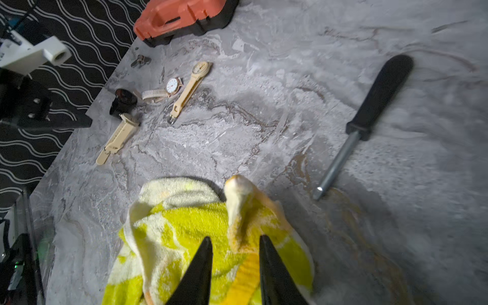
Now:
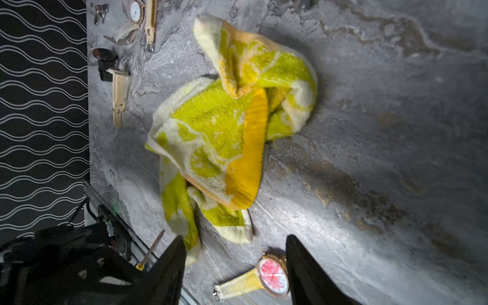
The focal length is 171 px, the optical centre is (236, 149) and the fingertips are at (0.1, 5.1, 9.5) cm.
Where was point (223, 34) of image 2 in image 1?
[249, 195]
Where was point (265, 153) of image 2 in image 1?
out of view
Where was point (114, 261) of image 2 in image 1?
out of view
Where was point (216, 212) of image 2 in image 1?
out of view
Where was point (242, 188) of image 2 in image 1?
out of view
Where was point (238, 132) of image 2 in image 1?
[224, 287]
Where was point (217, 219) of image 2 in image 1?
out of view
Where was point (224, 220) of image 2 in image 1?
out of view
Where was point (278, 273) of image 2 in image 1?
out of view
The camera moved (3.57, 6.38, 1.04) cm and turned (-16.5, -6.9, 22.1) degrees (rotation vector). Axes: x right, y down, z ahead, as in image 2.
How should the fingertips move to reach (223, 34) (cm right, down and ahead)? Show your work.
Same point in image 1: (249, 195)
Lens distortion: small, but non-square pixels can throw off triangulation
Depth ≈ 11.7 cm
Right of the camera ≈ -0.9 cm
Down from the camera ≈ -7.3 cm
Offset = (right, down, depth) - fingertips = (-0.9, -7.3, 11.7) - (0.1, 5.1, 9.5) = (-1.0, -12.4, 2.2) cm
Between the fingers? no
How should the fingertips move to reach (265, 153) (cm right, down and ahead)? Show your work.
Same point in image 1: out of view, so can't triangulate
Depth ≈ 15.8 cm
Right of the camera = (x - centre x) * depth / focal length = (265 - 236) * 15.8 / 171 = 2.7 cm
Down from the camera = (y - centre y) * depth / focal length = (153 - 149) * 15.8 / 171 = 0.4 cm
Offset = (right, down, depth) - fingertips = (2.7, 0.4, 15.8) - (0.1, 5.1, 9.5) = (2.6, -4.7, 6.3) cm
Between the fingers? no
